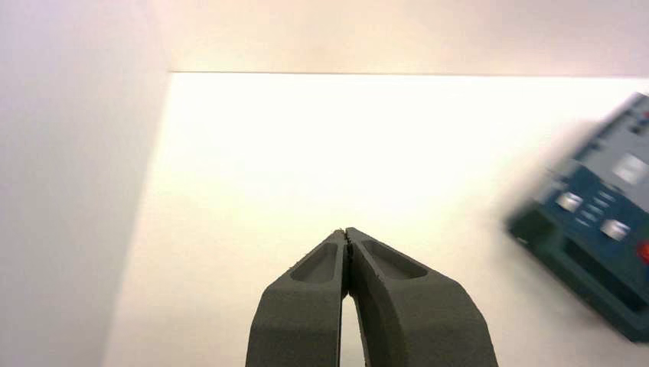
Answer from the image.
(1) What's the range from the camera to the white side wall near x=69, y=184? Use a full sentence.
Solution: Seen from the camera, the white side wall near x=69, y=184 lies at a depth of 37.7 centimetres.
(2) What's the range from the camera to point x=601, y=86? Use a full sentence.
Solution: Seen from the camera, point x=601, y=86 lies at a depth of 63.9 centimetres.
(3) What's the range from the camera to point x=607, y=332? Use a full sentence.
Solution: Seen from the camera, point x=607, y=332 lies at a depth of 43.7 centimetres.
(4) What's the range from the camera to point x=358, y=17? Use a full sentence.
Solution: Seen from the camera, point x=358, y=17 lies at a depth of 53.9 centimetres.
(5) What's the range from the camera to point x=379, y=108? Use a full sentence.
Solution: Seen from the camera, point x=379, y=108 lies at a depth of 60.2 centimetres.
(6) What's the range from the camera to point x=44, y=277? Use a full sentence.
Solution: Seen from the camera, point x=44, y=277 lies at a depth of 34.4 centimetres.
